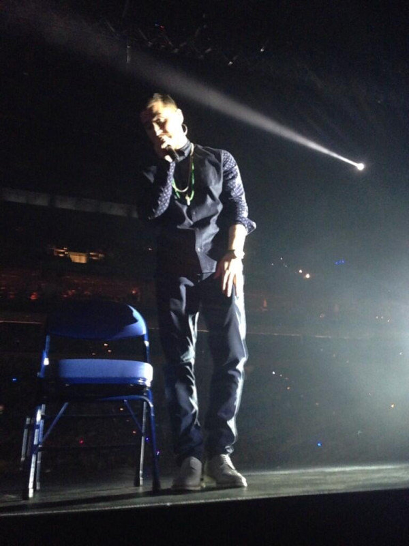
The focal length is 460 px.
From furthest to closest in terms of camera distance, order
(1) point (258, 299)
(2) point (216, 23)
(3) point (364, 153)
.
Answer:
1. (3) point (364, 153)
2. (1) point (258, 299)
3. (2) point (216, 23)

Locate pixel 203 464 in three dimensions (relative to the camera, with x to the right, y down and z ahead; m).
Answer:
(0.00, 0.67, 1.62)

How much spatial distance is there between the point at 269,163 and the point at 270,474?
10.3 ft

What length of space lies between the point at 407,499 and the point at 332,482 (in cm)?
34

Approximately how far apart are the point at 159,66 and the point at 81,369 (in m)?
2.64

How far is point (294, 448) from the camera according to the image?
3053 mm

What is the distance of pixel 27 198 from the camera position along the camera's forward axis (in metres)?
3.96

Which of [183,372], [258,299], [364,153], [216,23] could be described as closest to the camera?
[183,372]

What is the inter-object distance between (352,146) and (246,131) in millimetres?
1052

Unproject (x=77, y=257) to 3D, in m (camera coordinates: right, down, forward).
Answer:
(-0.99, -0.12, 3.62)

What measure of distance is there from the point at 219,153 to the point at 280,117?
2.39 m

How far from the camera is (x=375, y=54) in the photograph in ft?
11.2

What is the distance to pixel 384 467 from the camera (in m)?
2.30

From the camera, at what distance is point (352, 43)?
3291 mm

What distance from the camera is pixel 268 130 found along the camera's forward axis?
13.5ft

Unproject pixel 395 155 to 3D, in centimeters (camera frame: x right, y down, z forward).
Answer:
(183, -113, 443)

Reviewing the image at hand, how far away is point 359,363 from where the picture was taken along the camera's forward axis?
12.7 feet

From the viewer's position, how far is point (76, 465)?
2639 mm

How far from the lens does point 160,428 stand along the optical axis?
302 cm

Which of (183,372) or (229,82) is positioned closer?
(183,372)

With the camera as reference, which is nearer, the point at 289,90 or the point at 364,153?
the point at 289,90

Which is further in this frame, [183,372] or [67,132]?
[67,132]

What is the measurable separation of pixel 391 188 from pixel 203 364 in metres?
2.73
